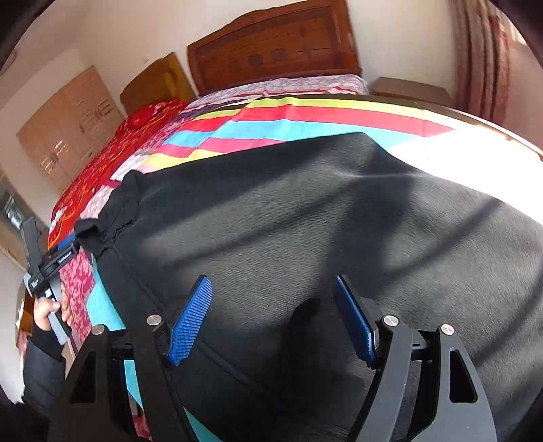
Input: how far away is the spot at pixel (121, 343) from the spot at pixel (340, 152)
I need it in cm. Write numbers in words.
Output: twenty-two centimetres
Input: Need the farther of the spot at pixel (446, 219) and the spot at pixel (305, 176) from the camera.
Output: the spot at pixel (305, 176)
Input: distance from camera to the spot at pixel (283, 253) (cm)? Write numbers in words.
Output: seventeen centimetres
Input: Give me the depth of the spot at pixel (252, 235). I need it in cm. Write numbers in words.
Output: nineteen centimetres
Input: How far would I have to move to get from the spot at pixel (305, 176) to the spot at pixel (283, 253) in a straight line (cm)? Write numbers in words.
Output: eight centimetres
Input: Check which of the spot at pixel (236, 143) and the spot at pixel (121, 343) is farther from the camera.
Output: the spot at pixel (236, 143)
Input: what depth is the spot at pixel (340, 152) at
I need it in cm. Write numbers in words.
Output: nineteen centimetres
